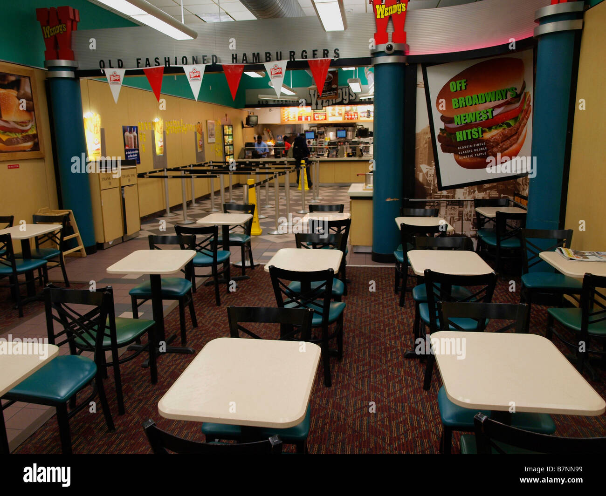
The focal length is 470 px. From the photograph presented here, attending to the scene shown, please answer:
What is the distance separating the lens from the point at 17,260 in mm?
5164

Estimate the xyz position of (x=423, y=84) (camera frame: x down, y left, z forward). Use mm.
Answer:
(-2136, -1567, 6125)

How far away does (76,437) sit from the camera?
287 cm

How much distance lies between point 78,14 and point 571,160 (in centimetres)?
681

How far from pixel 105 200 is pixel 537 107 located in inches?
242

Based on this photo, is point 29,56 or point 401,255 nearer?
point 401,255

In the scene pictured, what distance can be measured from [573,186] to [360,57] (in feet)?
9.92

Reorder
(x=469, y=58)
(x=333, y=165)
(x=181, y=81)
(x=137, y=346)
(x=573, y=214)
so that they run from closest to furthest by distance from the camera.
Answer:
(x=137, y=346) → (x=573, y=214) → (x=469, y=58) → (x=181, y=81) → (x=333, y=165)

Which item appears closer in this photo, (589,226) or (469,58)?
(589,226)

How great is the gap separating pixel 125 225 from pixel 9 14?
3398 millimetres

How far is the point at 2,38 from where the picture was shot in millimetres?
6148

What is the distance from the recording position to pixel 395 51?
5.86 metres

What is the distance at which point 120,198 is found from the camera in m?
7.89

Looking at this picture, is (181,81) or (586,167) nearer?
(586,167)

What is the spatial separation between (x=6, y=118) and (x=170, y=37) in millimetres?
2445

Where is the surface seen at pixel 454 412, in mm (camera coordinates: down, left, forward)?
(778, -713, 2211)

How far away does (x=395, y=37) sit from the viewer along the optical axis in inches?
230

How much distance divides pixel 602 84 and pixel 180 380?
4.29m

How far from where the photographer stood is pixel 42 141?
6.85m

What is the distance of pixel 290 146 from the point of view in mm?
17219

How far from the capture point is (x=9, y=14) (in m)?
6.23

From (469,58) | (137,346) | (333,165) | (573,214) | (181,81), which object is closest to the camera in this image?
(137,346)

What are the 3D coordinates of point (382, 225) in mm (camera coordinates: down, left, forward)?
(-313, -1084, 6438)
